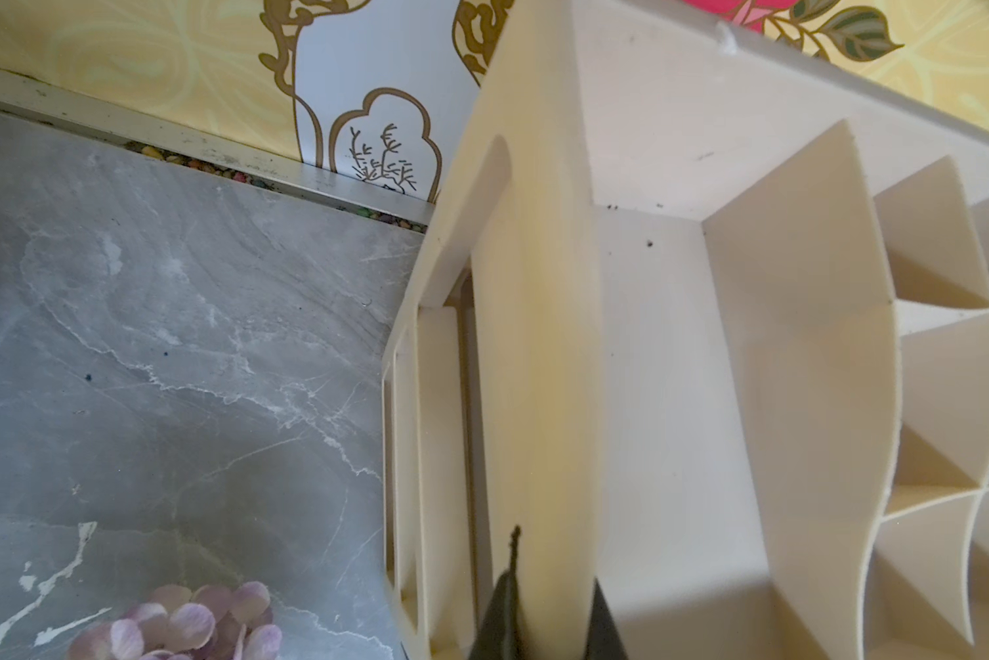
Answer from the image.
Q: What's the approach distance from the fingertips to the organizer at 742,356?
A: Approximately 108mm.
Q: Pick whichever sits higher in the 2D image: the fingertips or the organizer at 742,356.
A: The organizer at 742,356.
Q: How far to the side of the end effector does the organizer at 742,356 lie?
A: Right 89mm.
